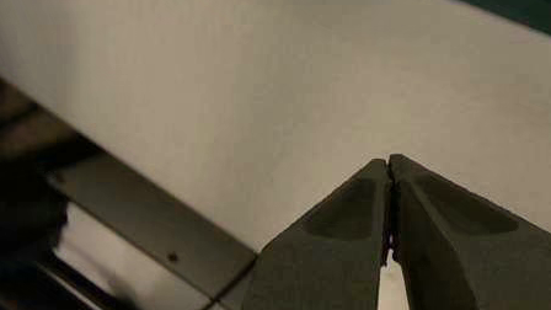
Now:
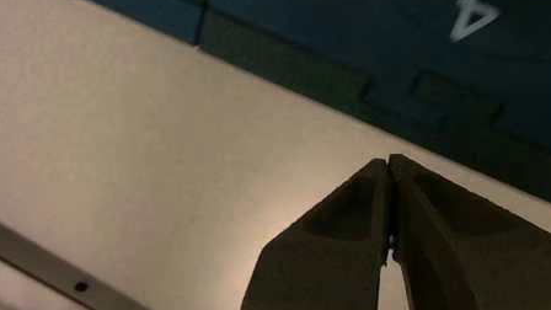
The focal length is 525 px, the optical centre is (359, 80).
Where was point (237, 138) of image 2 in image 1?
[323, 81]
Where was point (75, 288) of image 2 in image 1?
[168, 258]
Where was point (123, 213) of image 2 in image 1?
[227, 150]
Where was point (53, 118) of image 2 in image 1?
[183, 71]
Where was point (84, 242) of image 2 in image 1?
[193, 179]
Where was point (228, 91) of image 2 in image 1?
[318, 43]
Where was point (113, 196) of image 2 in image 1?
[221, 135]
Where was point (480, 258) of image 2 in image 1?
on the gripper
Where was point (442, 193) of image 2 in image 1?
on the gripper
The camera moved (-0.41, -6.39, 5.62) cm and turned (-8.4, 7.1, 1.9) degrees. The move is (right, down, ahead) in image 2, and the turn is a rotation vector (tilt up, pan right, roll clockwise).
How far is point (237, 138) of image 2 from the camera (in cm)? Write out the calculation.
In image 1: (323, 81)
Lens distortion: small
Corrected for the turn = (323, 81) rotated by (8.4, -7.1, -1.9) degrees = (255, 5)
Disparity in y = 5 - 138 = -133 px
Pixels from centre = 5 - 80 = -75 px
Depth = (focal length * move down - pixels from centre * move ahead) / disparity = (525 * (-6.39) - (-75) * 5.62) / (-133) = (-3354.75 - (-421.5)) / (-133) = -2933.25 / (-133) = 22.1 cm
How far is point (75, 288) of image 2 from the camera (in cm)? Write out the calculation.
In image 1: (168, 258)
Lens distortion: small
Corrected for the turn = (168, 258) rotated by (8.4, -7.1, -1.9) degrees = (105, 190)
Disparity in y = 190 - 288 = -98 px
Pixels from centre = 190 - 80 = 110 px
Depth = (focal length * move down - pixels from centre * move ahead) / disparity = (525 * (-6.39) - 110 * 5.62) / (-98) = (-3354.75 - 618.2) / (-98) = -3972.95 / (-98) = 40.5 cm
